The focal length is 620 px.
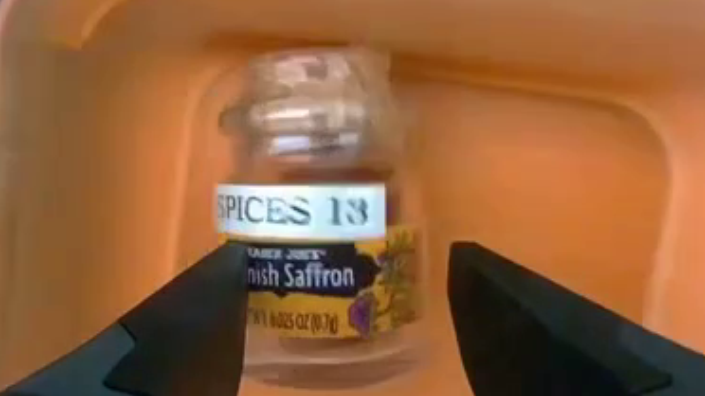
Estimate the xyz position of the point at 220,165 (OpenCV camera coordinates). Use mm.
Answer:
(-33, -8, 149)

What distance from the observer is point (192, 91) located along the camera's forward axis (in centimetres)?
14.6

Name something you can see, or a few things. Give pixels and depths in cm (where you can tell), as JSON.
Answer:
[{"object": "label", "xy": [264, 306], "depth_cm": 11.0}, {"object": "small glass saffron jar", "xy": [313, 234]}]

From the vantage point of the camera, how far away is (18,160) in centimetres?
9.8

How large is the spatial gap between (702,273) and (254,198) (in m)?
0.099

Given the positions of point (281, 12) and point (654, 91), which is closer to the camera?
point (281, 12)

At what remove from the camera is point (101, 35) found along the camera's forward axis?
107 millimetres

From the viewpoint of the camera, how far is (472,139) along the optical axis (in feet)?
0.470

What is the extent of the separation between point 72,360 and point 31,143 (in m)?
0.053

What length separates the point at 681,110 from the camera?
13.8 cm

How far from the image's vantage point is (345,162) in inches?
4.50

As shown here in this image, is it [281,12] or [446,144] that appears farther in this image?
[446,144]

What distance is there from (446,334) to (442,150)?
0.140 feet

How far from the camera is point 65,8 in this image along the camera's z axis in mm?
93

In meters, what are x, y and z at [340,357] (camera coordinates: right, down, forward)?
(-0.003, 0.028, 0.112)

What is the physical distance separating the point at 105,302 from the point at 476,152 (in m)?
0.092

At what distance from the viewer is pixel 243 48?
141 mm
